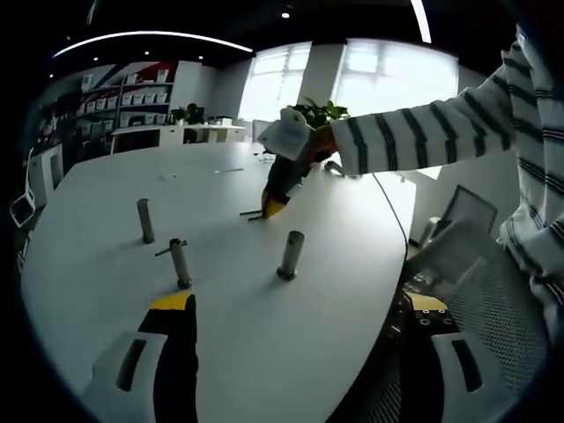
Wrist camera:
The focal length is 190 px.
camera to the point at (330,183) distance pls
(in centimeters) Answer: 71.2 centimeters
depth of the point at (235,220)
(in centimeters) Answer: 33.6 centimeters
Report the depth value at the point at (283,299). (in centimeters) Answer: 20.8 centimeters
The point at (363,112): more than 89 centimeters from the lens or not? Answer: Yes
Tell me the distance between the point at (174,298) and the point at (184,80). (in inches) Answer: 219.6 inches
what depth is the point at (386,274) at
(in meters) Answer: 0.286 meters
